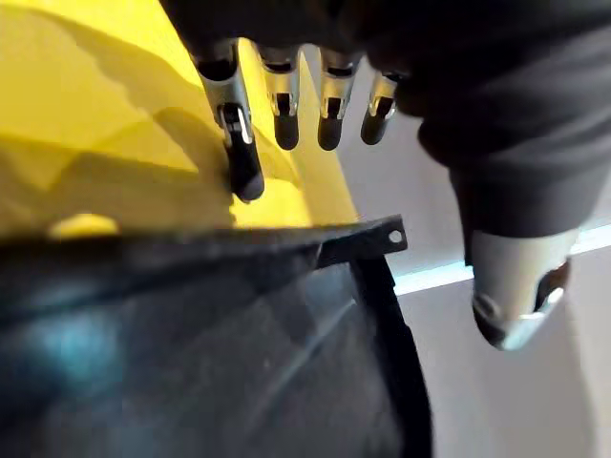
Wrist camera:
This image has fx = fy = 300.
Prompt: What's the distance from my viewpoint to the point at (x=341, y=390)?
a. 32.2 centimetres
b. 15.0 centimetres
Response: b

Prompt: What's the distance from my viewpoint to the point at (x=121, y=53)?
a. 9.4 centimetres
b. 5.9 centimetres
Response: a

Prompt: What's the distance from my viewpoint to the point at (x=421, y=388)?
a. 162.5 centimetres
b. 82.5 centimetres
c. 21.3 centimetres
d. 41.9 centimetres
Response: c

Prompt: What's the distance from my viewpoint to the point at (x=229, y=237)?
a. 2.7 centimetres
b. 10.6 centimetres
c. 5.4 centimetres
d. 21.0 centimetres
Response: b

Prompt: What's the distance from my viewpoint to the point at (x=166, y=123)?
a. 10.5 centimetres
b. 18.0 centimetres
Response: a

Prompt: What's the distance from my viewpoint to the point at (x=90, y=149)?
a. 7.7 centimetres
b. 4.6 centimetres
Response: a

